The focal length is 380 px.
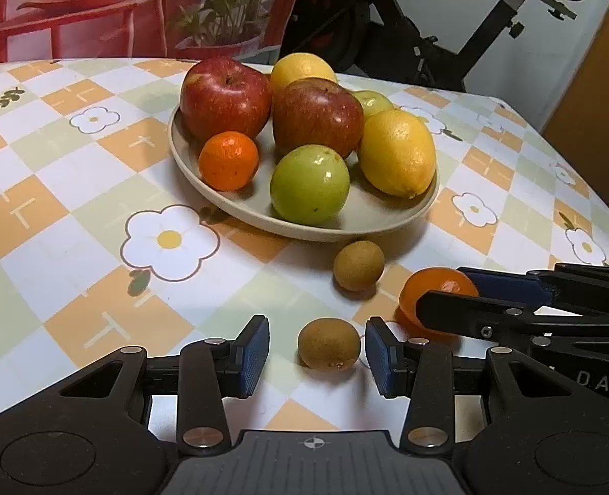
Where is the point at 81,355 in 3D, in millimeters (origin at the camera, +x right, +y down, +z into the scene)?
(-103, 51, 150)

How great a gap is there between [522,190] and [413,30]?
795 mm

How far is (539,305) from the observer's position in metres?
0.175

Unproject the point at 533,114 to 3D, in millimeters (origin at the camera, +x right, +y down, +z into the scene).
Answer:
(841, -484, 1160)

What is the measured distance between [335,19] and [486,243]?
1141 millimetres

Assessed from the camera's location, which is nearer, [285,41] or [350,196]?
[350,196]

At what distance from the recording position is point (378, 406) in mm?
169

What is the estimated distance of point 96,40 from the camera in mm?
662

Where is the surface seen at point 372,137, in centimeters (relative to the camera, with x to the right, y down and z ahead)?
(4.5, -7.4, 24.6)

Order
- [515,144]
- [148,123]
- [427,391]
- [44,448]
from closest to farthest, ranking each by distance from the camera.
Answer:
[44,448] < [427,391] < [148,123] < [515,144]

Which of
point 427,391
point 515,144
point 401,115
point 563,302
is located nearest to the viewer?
point 427,391

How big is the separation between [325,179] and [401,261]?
7.3 cm

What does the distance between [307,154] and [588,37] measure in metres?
1.340

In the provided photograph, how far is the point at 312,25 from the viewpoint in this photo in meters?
1.170

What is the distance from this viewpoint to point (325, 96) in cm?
23.2

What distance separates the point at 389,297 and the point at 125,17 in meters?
0.854

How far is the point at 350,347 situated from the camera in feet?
0.537

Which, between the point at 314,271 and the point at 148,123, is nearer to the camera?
the point at 314,271

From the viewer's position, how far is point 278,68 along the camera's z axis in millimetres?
285

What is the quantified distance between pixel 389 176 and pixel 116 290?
180 millimetres

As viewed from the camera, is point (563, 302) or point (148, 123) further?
point (148, 123)

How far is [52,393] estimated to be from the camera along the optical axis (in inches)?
2.56

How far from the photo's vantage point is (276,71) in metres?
0.287
